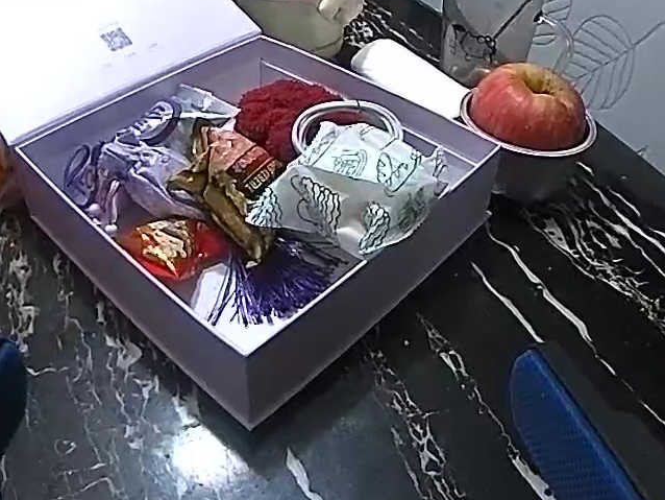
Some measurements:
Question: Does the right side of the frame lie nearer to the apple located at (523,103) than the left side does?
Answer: Yes

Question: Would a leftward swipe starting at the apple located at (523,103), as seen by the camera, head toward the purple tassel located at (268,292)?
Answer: Yes

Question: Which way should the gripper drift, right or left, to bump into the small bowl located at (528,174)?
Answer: Right

